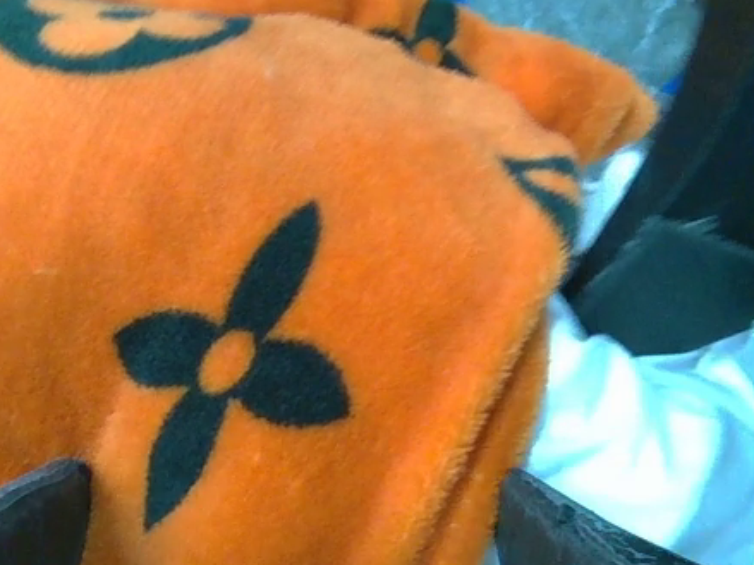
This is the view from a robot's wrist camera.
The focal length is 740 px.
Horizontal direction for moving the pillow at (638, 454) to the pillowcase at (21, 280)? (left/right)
left
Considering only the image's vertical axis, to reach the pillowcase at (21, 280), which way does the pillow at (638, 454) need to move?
up
